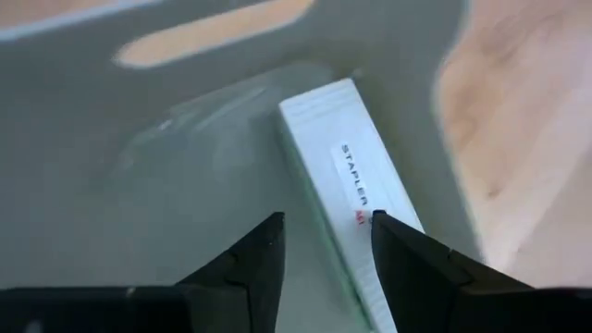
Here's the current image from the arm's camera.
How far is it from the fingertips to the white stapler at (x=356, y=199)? about 14 mm
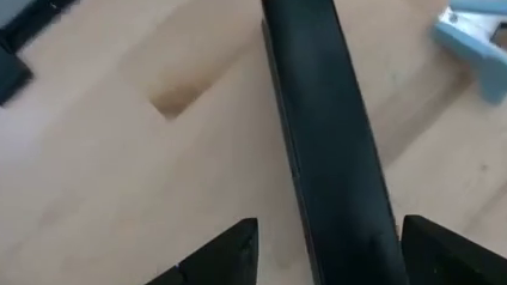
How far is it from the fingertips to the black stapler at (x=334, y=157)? about 36 mm
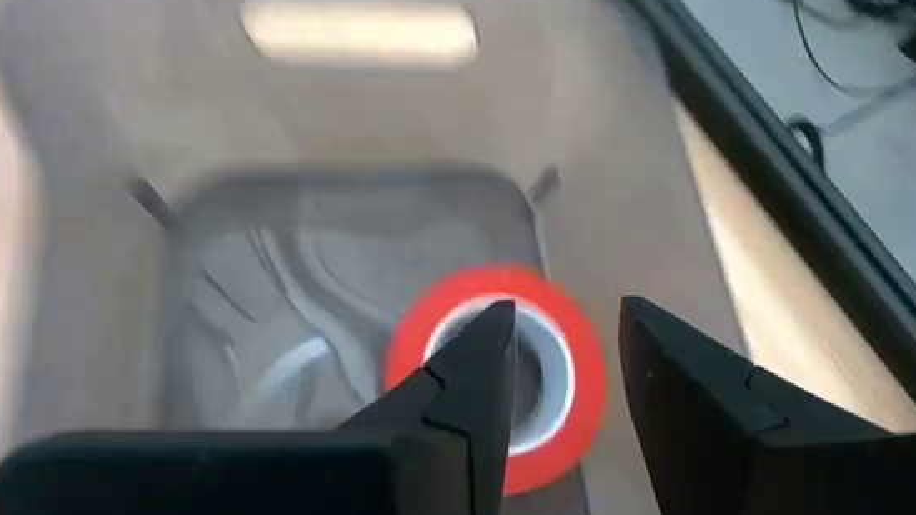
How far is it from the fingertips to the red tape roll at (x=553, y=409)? about 53 mm
